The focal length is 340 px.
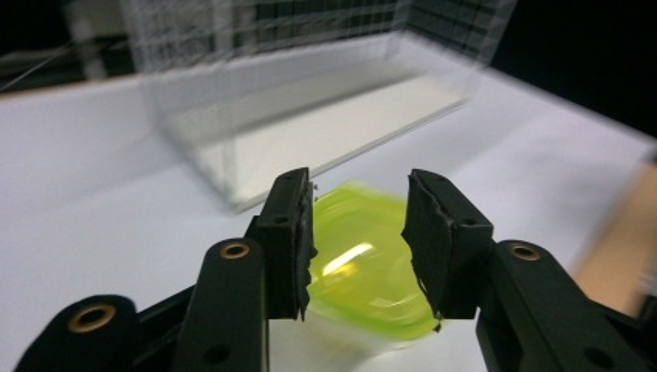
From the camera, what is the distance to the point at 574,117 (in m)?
0.543

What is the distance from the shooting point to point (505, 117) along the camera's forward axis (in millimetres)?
509

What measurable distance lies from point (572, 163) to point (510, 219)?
177 millimetres

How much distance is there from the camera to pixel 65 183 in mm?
289

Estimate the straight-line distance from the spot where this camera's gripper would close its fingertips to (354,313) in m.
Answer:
0.084

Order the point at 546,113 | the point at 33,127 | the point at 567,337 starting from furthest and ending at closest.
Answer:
1. the point at 546,113
2. the point at 33,127
3. the point at 567,337

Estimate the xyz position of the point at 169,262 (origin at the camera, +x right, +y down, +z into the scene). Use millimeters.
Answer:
(-117, 56, 247)

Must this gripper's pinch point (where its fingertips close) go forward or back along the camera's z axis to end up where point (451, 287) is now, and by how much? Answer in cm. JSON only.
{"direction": "back", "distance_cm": 3.4}

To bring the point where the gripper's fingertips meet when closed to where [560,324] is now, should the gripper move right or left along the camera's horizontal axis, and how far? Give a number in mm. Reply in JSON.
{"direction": "right", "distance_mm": 27}

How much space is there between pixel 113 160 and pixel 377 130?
279mm

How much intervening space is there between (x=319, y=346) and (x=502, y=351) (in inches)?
6.76

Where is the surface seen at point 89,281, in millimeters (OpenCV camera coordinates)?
(-164, 65, 228)

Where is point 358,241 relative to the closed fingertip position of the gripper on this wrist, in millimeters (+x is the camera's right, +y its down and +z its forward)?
(9, 27, 96)

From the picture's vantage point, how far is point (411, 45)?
2.218 ft

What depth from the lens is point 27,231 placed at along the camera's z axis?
25.0 centimetres

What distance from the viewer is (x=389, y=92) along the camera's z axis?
486 mm

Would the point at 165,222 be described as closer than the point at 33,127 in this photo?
Yes

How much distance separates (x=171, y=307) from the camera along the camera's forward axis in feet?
0.215

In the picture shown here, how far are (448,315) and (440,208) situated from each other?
2.6 centimetres

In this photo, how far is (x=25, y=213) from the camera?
0.261m

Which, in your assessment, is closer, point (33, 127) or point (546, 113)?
point (33, 127)

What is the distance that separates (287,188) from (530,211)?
0.339 meters

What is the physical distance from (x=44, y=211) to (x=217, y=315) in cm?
29.5

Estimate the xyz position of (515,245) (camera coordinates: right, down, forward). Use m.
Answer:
(0.041, 0.013, 0.073)

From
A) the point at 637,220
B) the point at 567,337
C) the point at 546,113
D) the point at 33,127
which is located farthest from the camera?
the point at 546,113

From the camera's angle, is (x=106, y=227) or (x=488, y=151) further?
(x=488, y=151)

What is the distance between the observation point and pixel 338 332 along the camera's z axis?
0.741 feet
